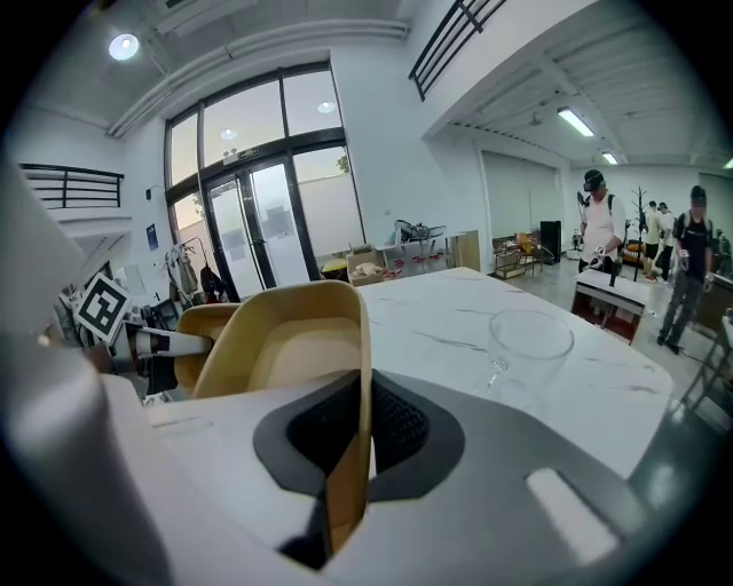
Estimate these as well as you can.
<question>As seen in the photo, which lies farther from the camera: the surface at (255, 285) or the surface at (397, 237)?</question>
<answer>The surface at (255, 285).</answer>
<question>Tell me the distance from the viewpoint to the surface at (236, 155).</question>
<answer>Approximately 2.01 m.</answer>
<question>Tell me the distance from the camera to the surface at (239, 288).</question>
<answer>It's roughly 2.68 m from the lens.</answer>
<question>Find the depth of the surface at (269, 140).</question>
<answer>The depth is 2.05 m.</answer>
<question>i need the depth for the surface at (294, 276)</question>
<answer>2.77 m from the camera.</answer>
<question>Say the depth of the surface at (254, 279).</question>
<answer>The depth is 2.68 m.</answer>
